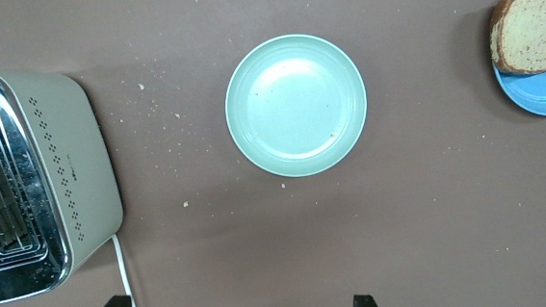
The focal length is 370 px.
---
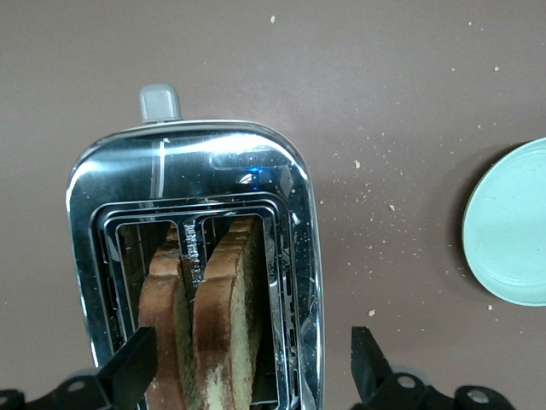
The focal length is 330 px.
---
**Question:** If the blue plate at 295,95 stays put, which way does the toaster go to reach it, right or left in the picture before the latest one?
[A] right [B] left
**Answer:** A

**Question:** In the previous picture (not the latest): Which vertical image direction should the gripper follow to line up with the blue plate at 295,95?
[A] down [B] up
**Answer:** B

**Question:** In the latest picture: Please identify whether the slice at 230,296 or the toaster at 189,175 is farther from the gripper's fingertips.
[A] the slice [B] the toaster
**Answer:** B

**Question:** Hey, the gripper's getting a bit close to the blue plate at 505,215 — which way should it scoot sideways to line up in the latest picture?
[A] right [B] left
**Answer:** A

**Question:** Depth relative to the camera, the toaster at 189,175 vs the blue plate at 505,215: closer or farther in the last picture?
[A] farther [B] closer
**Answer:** B

